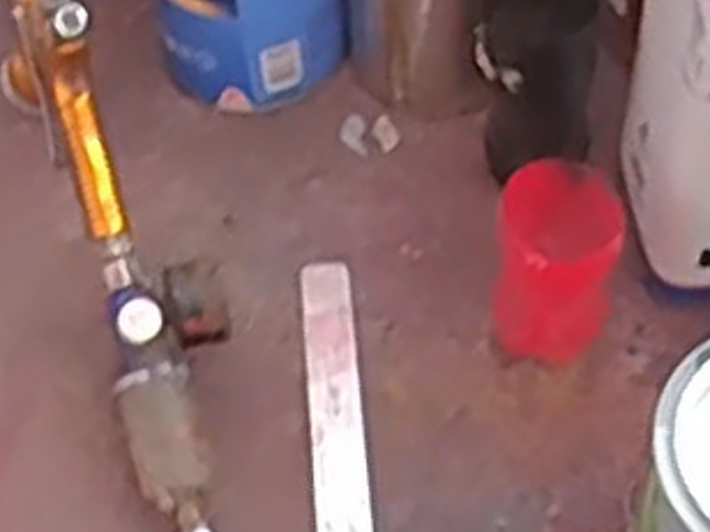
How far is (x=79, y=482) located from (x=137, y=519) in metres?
0.04

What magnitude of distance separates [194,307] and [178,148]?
0.539ft

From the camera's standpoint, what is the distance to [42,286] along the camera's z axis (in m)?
0.76

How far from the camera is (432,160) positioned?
79.1cm

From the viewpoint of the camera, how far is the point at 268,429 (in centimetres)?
69.6

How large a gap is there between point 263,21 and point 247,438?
22.3cm

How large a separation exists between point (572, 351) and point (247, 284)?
176 millimetres

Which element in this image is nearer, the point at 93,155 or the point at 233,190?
the point at 93,155

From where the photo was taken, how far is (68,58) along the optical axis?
27.21 inches

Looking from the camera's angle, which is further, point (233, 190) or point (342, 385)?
point (233, 190)

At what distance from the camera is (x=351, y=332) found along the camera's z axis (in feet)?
2.38

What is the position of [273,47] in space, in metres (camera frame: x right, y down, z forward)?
(-0.044, -0.118, 0.774)

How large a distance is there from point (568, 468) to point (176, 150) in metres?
0.29

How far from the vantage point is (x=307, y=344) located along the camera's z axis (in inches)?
28.58

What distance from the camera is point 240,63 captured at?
78.2 centimetres

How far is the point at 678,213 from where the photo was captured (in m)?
0.68

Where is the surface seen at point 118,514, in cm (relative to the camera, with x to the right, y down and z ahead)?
(-11.1, 11.7, 67.5)

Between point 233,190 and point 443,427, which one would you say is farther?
point 233,190

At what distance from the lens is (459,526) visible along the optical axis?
2.184 feet

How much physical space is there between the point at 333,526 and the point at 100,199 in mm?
191

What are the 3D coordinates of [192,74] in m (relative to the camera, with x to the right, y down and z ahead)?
(-0.091, -0.107, 0.799)
